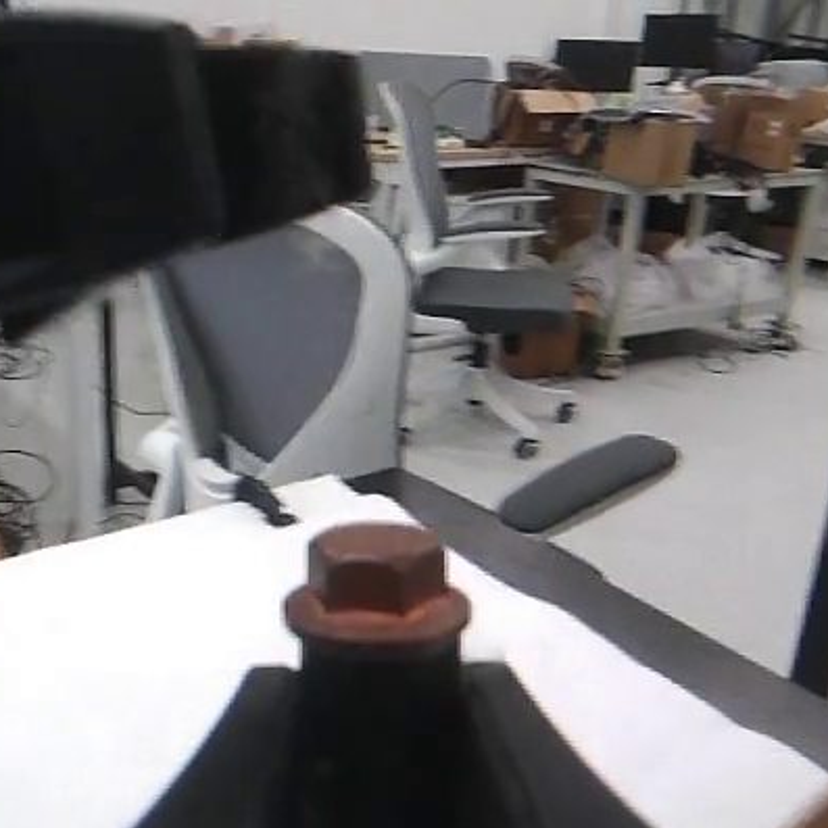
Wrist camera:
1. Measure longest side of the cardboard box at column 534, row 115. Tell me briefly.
Probably 0.27m.
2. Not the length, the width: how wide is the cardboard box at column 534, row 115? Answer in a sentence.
It's about 0.18m across.
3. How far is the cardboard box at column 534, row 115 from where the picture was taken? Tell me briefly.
3.70m.
